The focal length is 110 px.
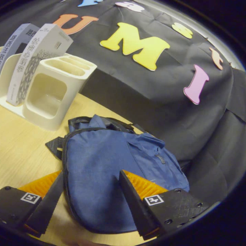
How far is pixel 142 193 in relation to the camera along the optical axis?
0.088 meters

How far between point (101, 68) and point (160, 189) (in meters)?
0.665

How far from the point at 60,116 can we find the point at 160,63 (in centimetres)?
67.2

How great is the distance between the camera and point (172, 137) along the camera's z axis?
78.4 cm

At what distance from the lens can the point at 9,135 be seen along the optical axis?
130 mm

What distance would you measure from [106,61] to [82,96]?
280mm

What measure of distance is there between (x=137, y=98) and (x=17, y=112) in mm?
597

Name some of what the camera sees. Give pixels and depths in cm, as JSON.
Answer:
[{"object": "schoolbag", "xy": [107, 170], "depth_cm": 16.4}]

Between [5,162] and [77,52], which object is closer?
[5,162]

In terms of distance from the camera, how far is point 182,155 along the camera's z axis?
807 millimetres

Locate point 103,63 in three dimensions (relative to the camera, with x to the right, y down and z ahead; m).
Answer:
(-0.082, -0.391, 0.570)

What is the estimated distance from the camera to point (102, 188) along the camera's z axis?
13.2 centimetres

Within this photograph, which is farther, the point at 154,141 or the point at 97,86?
the point at 97,86

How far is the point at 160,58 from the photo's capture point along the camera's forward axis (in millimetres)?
571

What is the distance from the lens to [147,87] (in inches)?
24.77

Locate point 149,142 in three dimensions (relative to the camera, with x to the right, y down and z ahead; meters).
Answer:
(0.088, 0.067, 0.355)

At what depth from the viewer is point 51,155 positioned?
0.168 meters

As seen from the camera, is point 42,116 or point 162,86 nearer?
point 42,116
